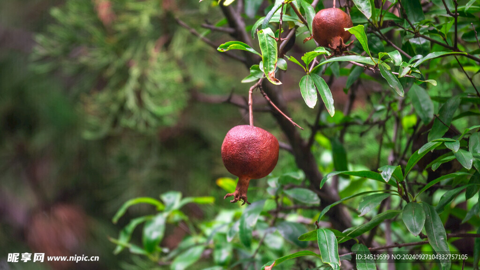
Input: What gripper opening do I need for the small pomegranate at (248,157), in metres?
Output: Around 0.046 metres
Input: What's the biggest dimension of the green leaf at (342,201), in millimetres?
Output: Around 64 millimetres
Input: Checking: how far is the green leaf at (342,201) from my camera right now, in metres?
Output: Around 0.443 metres
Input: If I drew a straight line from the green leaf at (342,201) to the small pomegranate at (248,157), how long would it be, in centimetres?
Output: Around 10.4 centimetres
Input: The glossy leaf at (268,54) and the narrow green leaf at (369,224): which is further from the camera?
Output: The narrow green leaf
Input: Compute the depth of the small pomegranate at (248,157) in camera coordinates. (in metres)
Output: Around 0.400 metres
